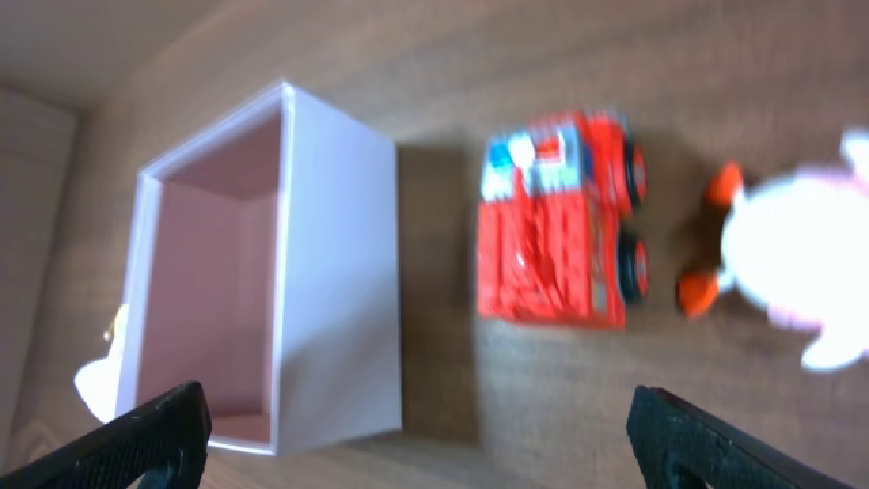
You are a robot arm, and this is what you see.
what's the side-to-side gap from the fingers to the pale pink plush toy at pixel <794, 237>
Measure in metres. About 0.118 metres right.
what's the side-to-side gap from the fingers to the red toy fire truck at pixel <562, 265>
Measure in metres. About 0.047 metres right.
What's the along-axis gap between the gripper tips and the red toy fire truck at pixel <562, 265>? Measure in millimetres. Roughly 69 millimetres.
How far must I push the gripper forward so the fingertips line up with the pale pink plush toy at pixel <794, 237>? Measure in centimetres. 5.9 centimetres along the approach axis.
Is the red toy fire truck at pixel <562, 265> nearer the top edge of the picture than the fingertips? Yes.
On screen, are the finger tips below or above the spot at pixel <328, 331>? The finger tips appear below the spot at pixel <328, 331> in the photo.
